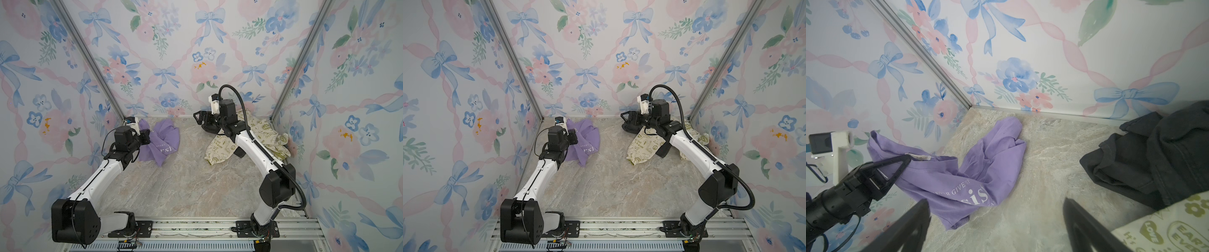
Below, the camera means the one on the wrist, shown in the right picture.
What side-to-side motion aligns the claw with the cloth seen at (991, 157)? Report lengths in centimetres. 1.5cm to the left
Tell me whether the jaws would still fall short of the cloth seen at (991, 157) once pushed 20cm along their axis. Yes
